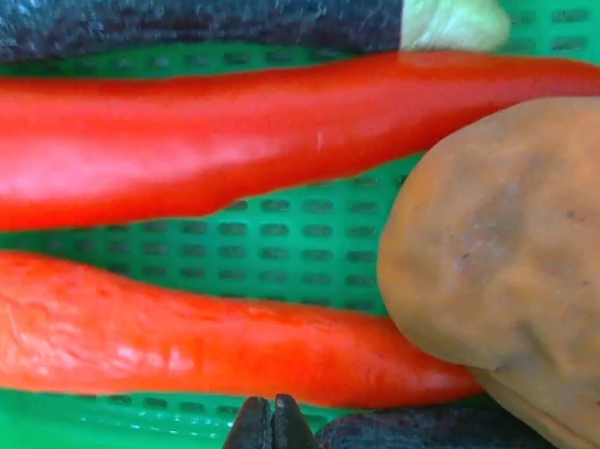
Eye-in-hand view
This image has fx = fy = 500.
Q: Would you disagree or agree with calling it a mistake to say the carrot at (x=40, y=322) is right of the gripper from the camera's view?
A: agree
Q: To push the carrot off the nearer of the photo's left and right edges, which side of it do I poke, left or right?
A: right
